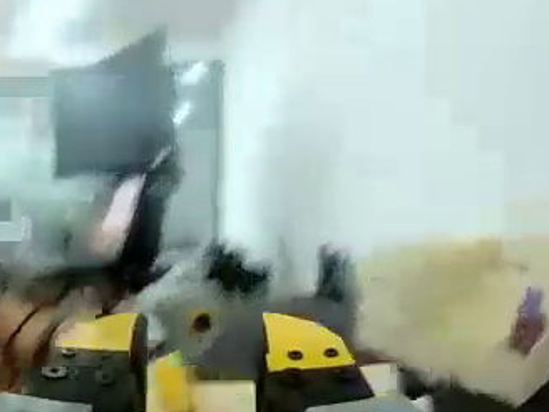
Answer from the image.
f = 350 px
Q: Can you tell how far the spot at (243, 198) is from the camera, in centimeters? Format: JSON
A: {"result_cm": 223}
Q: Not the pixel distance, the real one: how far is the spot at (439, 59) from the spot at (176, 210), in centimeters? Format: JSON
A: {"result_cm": 257}
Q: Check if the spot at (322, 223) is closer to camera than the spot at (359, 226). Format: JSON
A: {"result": false}
